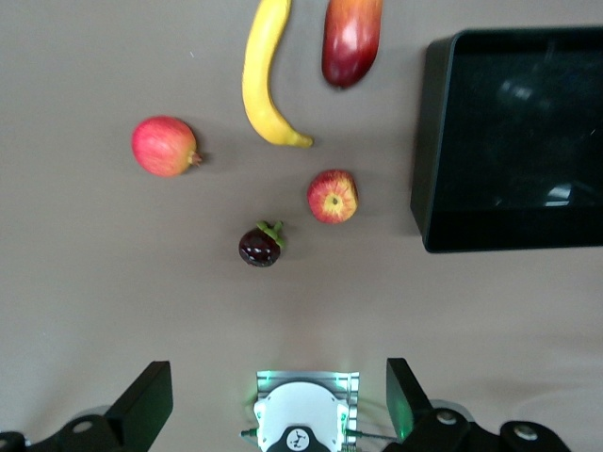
Input: Would shifting the gripper slightly leftward, as seen by the camera, bring it nearer to the apple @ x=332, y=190?
A: yes B: no
Output: B
Input: Suppose someone nudged the apple farther from the gripper. In the camera's view, would it shift left or right?
A: left B: right
Output: B
